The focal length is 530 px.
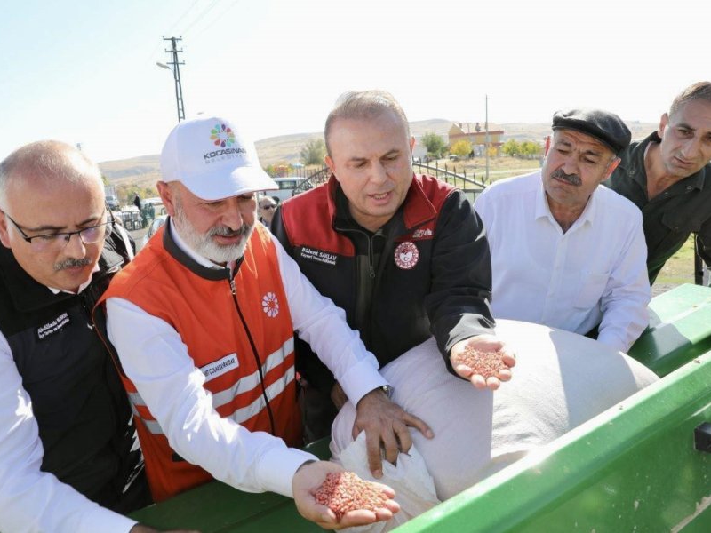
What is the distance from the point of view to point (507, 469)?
1.06 meters

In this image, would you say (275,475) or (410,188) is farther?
(410,188)

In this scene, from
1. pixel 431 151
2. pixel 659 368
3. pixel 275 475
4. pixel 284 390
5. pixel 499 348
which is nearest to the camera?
pixel 275 475

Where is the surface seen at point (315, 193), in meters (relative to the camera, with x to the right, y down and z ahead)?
(-0.17, -0.31, 2.28)

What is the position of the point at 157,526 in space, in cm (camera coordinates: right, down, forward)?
(-58, 76, 153)

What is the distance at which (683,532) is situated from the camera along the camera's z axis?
1.46 metres

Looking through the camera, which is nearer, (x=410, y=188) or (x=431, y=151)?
(x=410, y=188)

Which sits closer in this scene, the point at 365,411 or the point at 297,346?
the point at 365,411

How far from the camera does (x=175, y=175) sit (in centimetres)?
173

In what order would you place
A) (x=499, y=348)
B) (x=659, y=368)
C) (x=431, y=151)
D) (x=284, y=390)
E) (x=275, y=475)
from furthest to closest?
(x=431, y=151), (x=659, y=368), (x=284, y=390), (x=499, y=348), (x=275, y=475)

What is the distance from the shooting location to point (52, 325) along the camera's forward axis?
1.60 metres

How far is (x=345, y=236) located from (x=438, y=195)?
410 millimetres

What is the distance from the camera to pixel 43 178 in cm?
152

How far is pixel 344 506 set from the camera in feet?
4.04

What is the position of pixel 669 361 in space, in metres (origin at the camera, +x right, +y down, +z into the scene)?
(1.46, 0.45, 2.53)

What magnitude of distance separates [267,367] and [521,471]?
1059 mm

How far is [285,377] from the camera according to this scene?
2.01 m

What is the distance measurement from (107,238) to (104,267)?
0.74 feet

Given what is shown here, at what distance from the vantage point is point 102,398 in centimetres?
176

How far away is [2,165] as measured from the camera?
5.11ft

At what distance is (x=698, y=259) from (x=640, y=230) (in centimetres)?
234

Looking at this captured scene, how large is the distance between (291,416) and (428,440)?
2.31ft

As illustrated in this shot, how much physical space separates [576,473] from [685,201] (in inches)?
98.8
